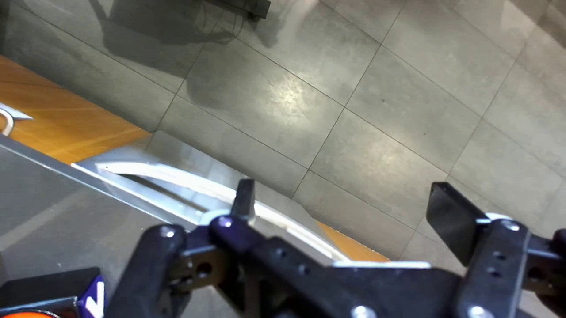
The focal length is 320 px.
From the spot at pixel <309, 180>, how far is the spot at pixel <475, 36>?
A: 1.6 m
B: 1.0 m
B
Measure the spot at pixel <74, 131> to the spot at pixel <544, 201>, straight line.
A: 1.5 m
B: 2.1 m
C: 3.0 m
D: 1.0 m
B
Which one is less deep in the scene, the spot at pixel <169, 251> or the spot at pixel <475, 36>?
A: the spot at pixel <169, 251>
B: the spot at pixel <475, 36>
A
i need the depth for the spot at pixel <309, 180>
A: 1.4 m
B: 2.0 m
A
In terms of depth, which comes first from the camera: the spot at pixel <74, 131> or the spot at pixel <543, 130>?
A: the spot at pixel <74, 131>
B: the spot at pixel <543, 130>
A
